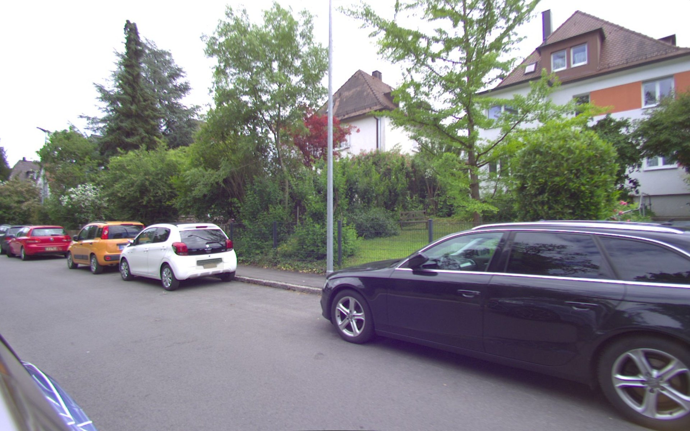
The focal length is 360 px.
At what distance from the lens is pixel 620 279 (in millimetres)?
2967

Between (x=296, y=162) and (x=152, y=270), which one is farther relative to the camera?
(x=296, y=162)

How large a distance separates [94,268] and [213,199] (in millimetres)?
5506

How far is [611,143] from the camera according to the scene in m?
6.33

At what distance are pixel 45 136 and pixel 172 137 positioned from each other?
875cm

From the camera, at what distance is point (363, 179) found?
14397 mm

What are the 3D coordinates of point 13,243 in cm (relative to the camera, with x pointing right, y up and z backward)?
(-1453, -125, -1599)

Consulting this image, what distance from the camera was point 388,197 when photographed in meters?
18.0

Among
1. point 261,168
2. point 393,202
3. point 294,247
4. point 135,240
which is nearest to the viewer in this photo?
point 135,240

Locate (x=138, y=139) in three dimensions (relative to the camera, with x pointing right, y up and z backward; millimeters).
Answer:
(-13861, 5047, -24724)

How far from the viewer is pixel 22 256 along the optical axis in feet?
49.9

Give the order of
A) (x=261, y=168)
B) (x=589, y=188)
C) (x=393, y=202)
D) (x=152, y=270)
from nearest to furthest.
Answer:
(x=589, y=188) → (x=152, y=270) → (x=261, y=168) → (x=393, y=202)

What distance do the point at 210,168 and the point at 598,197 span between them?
40.1 feet

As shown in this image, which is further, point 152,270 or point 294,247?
point 294,247

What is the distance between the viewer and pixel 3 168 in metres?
33.8

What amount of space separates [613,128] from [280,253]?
531 inches

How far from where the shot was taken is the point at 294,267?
390 inches

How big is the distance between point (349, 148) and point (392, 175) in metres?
8.32

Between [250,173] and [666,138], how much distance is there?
565 inches

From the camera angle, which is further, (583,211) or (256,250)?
(256,250)

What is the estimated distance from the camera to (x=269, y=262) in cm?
1069

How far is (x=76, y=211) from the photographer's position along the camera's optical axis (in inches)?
871

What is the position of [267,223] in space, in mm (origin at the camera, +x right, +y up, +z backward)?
(-2395, -281, -11835)
